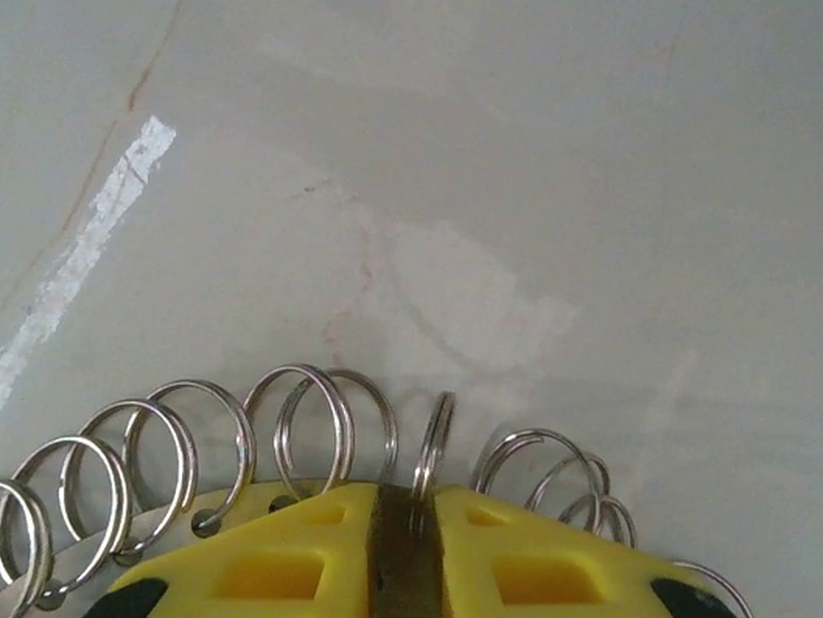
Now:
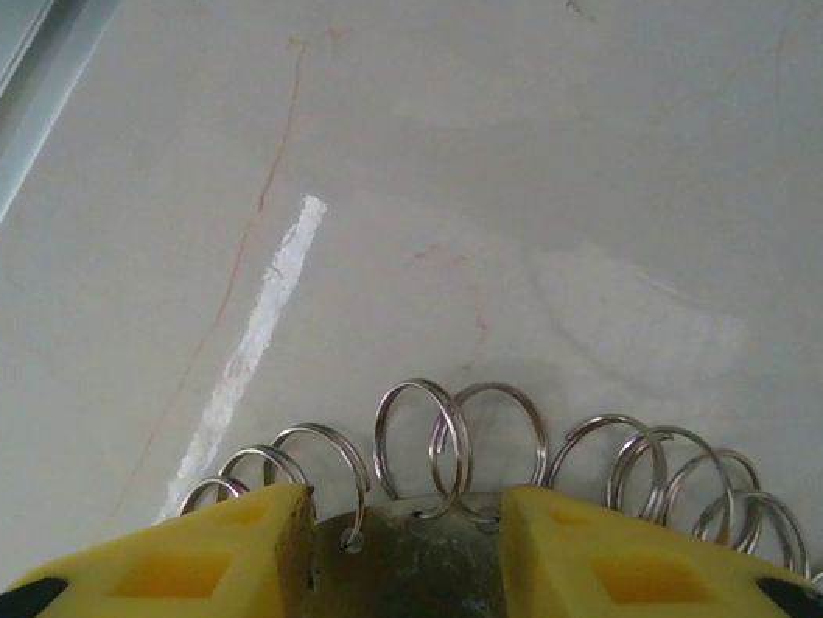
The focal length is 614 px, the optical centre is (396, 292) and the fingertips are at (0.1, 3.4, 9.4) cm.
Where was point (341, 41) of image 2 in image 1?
out of view
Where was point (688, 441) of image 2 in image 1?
[559, 444]
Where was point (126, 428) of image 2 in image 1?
out of view
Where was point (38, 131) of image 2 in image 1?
out of view
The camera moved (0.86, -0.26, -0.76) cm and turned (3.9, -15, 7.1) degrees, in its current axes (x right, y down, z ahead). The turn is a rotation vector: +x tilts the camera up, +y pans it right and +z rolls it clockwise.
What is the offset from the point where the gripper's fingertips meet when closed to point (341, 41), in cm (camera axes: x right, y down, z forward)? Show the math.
Same point in image 1: out of view, so can't triangulate
Estimated depth ≈ 12.9 cm
Right of the camera = (x − centre x) × depth ÷ focal length = (341 − 396) × 12.9 ÷ 614 = -1.2 cm
Down from the camera = (y − centre y) × depth ÷ focal length = (41 − 292) × 12.9 ÷ 614 = -5.3 cm
Offset = (right, down, depth) − fingertips = (-1.2, -5.3, 12.9) − (0.1, 3.4, 9.4) = (-1.3, -8.7, 3.5) cm
Between the fingers? no
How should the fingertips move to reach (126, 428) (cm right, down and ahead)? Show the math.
Same point in image 1: out of view, so can't triangulate
Estimated depth ≈ 11.9 cm
Right of the camera = (x − centre x) × depth ÷ focal length = (126 − 396) × 11.9 ÷ 614 = -5.2 cm
Down from the camera = (y − centre y) × depth ÷ focal length = (428 − 292) × 11.9 ÷ 614 = 2.6 cm
Offset = (right, down, depth) − fingertips = (-5.2, 2.6, 11.9) − (0.1, 3.4, 9.4) = (-5.3, -0.8, 2.5) cm
Between the fingers? no
